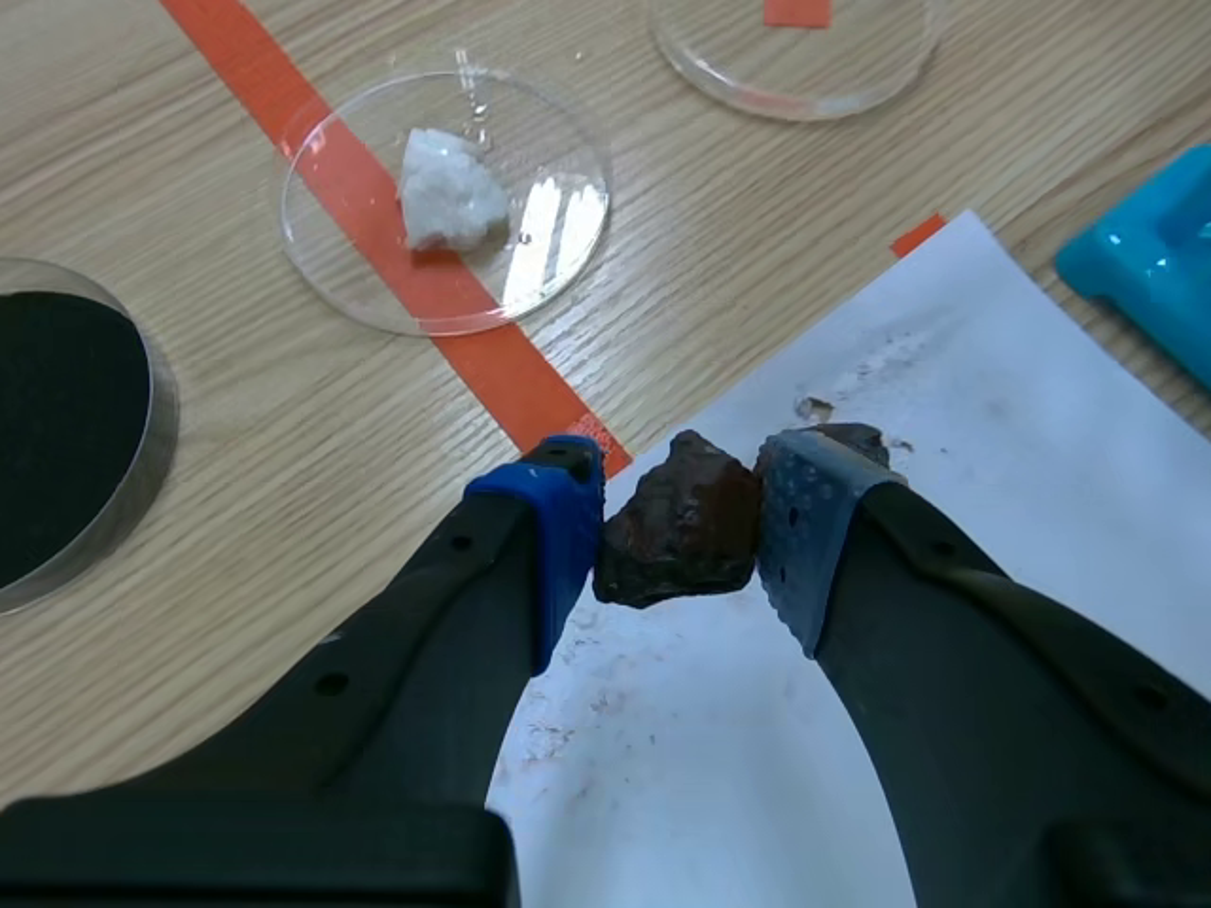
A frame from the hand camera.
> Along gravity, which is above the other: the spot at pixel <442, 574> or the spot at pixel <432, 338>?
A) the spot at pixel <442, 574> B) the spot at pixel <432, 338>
A
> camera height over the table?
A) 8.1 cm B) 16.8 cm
B
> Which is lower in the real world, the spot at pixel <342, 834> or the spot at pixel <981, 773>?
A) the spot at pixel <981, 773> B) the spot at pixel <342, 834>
A
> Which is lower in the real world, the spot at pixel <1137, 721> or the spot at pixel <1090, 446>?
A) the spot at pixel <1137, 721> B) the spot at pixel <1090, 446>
B
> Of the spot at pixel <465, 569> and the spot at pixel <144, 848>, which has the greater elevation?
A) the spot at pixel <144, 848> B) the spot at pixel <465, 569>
A
